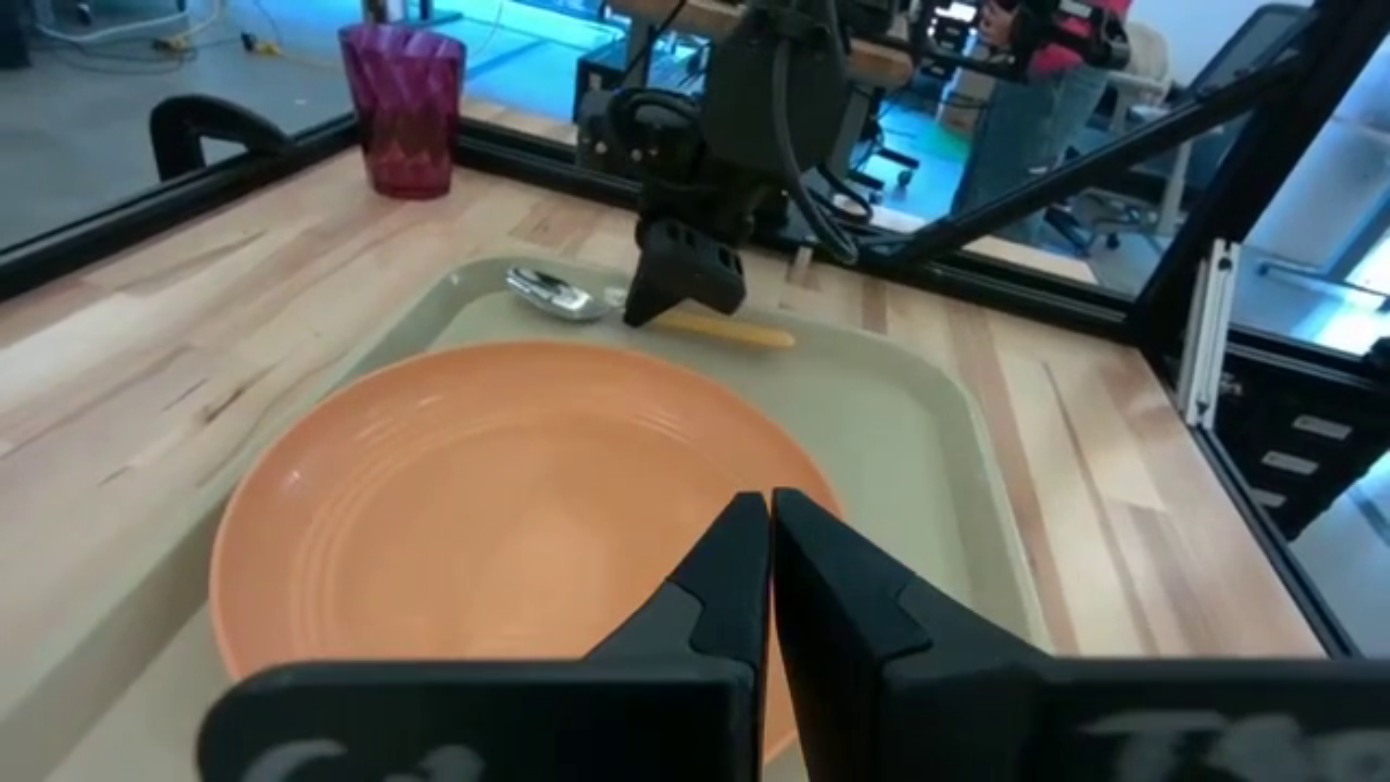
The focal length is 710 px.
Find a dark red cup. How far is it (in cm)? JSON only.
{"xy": [402, 61], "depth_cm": 50.3}
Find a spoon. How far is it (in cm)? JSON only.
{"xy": [561, 300], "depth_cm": 46.1}
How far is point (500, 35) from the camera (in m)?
3.727
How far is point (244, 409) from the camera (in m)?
0.345
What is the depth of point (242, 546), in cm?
24.8
